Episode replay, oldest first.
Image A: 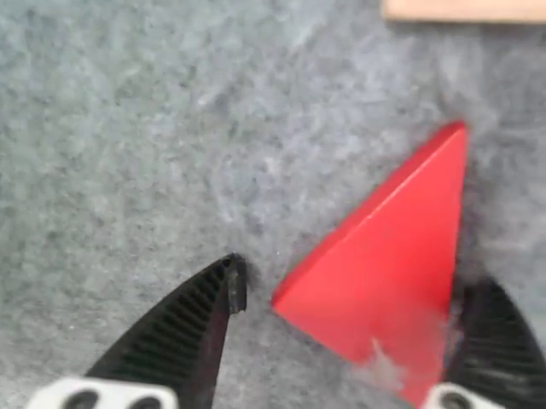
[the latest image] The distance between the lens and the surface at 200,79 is ninety-three millimetres.
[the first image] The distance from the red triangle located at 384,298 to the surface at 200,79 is seventy-six millimetres.
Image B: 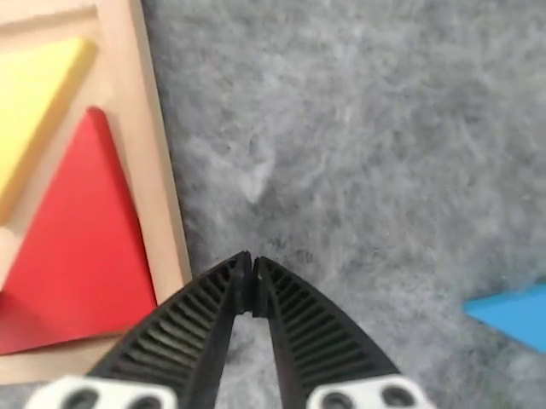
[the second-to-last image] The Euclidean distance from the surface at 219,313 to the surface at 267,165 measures forty-one millimetres.
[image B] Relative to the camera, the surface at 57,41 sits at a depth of one hundred seventeen millimetres.
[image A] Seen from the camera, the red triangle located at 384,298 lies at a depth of one hundred seven millimetres.
